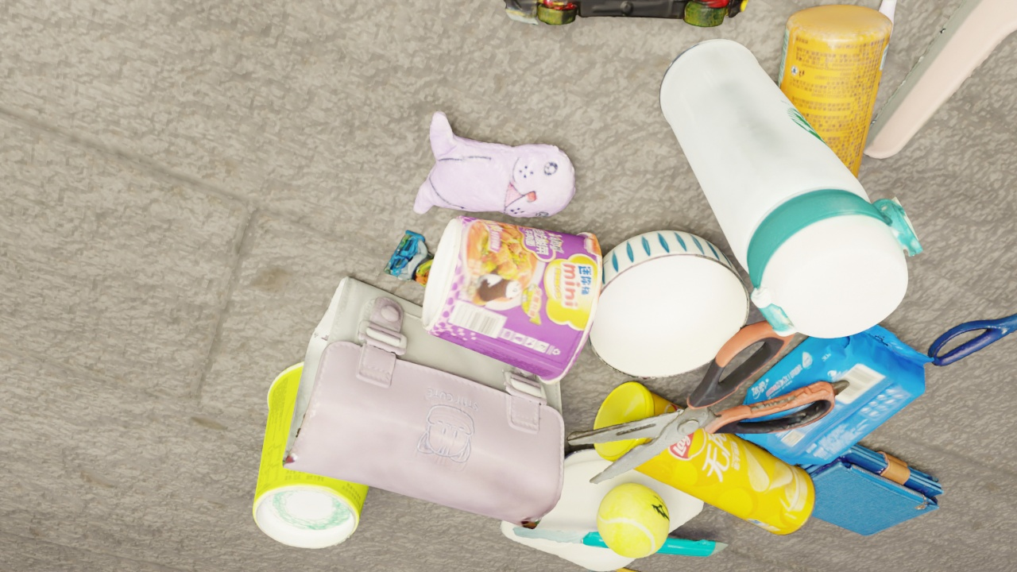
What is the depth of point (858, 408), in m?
0.60
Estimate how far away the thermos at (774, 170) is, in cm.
39.0
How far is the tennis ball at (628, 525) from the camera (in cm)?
65.8
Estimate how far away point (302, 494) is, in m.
0.55
